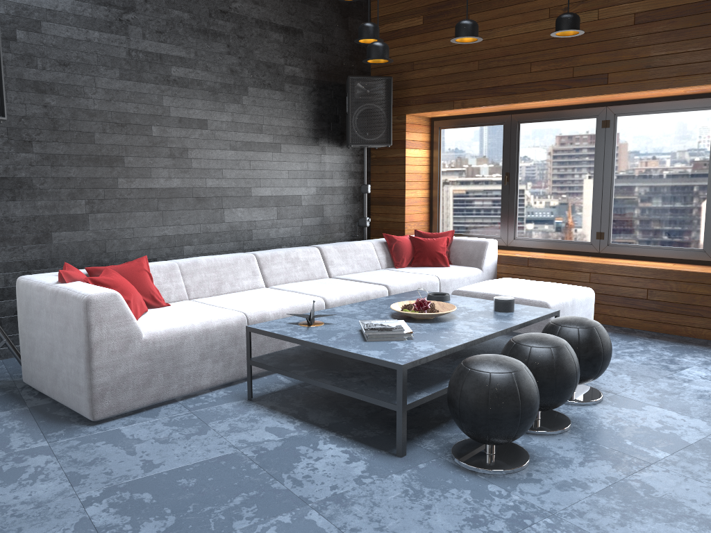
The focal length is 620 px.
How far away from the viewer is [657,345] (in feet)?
15.3

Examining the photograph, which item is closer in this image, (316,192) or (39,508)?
(39,508)

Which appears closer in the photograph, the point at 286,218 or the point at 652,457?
the point at 652,457

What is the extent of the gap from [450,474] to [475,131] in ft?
15.3

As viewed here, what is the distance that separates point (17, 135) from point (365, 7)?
13.0 feet

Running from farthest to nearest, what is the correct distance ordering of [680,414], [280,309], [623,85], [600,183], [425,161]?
[425,161] → [600,183] → [623,85] → [280,309] → [680,414]

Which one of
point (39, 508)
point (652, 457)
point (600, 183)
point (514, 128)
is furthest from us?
point (514, 128)

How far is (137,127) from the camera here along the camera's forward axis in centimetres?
491

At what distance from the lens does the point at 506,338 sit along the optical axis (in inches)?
155

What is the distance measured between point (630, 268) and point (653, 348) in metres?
0.84

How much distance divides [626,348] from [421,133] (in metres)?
3.31

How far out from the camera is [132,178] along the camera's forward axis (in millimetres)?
4914

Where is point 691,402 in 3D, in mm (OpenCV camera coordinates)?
(1889, 771, 3464)

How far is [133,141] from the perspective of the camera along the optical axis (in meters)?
4.89

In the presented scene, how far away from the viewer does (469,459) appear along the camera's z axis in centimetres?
271

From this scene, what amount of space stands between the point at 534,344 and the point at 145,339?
79.5 inches

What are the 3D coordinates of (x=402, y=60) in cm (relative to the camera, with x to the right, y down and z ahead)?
(50, -219, 656)

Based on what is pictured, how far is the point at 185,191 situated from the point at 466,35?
268cm

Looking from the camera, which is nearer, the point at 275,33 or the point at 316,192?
the point at 275,33

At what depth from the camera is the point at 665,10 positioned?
4804mm

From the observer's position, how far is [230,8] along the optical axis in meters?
5.45

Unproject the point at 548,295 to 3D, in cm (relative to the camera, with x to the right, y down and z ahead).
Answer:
(135, 21, 428)

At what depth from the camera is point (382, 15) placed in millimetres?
6681
